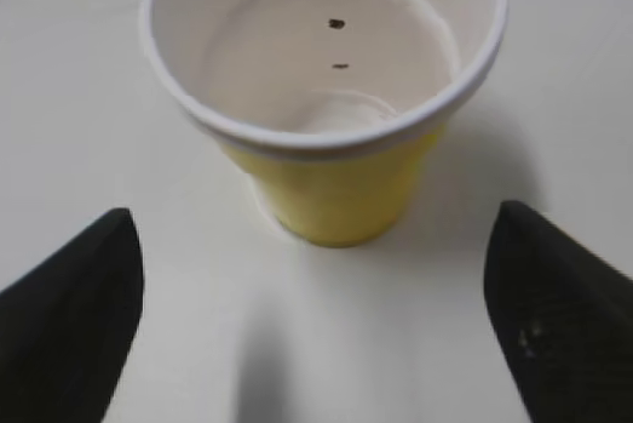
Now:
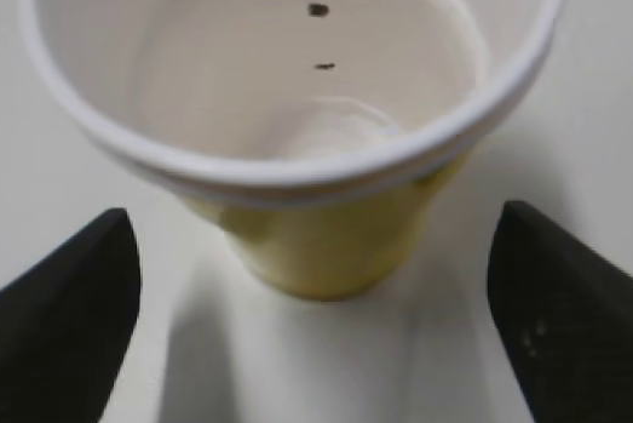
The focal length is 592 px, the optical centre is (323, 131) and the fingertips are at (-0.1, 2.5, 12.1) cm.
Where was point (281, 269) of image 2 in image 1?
[305, 219]
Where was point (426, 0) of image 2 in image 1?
[416, 19]
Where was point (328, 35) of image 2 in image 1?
[343, 43]
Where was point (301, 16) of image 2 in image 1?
[323, 28]
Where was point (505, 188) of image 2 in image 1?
[483, 161]
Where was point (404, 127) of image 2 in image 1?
[397, 110]
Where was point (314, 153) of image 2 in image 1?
[329, 131]
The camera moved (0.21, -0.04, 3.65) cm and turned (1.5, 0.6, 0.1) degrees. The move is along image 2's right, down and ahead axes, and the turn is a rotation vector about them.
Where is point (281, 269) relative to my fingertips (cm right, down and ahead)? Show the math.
Match in image 1: (305, 219)
Lens distortion: small
With the camera's turn undone = (305, 219) rotated by (-1.5, -0.6, -0.1) degrees = (299, 235)
Disparity in y = 235 − 269 = -34 px
Pixels from centre = 235 − 131 = 104 px
Depth = (focal length × move down − pixels from centre × move ahead) / disparity = (592 × (-0.04) − 104 × 3.65) / (-34) = (-23.68 − 379.6) / (-34) = -403.28 / (-34) = 11.9 cm
Right of the camera = (x − centre x) × depth / focal length = (281 − 323) × 11.9 / 592 = -0.8 cm
Down from the camera = (y − centre y) × depth / focal length = (269 − 131) × 11.9 / 592 = 2.8 cm
From the fingertips = (right, down, depth) − fingertips = (-0.8, 2.8, 11.9) − (-0.1, 2.5, 12.1) = (-0.7, 0.3, -0.2) cm
Between the fingers? yes
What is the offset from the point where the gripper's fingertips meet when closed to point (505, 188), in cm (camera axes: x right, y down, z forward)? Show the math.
Match in image 1: (483, 161)
Lens distortion: small
With the camera's turn undone = (483, 161) rotated by (-1.5, -0.6, -0.1) degrees = (477, 176)
Disparity in x = 477 − 505 = -28 px
Pixels from centre = 477 − 323 = 154 px
Depth = (focal length × move right − pixels from centre × move ahead) / disparity = (592 × 0.21 − 154 × 3.65) / (-28) = (124.32 − 562.1) / (-28) = -437.78 / (-28) = 15.6 cm
Right of the camera = (x − centre x) × depth / focal length = (505 − 323) × 15.6 / 592 = 4.8 cm
Down from the camera = (y − centre y) × depth / focal length = (188 − 131) × 15.6 / 592 = 1.5 cm
From the fingertips = (right, down, depth) − fingertips = (4.8, 1.5, 15.6) − (-0.1, 2.5, 12.1) = (4.9, -1.0, 3.5) cm
Between the fingers? no
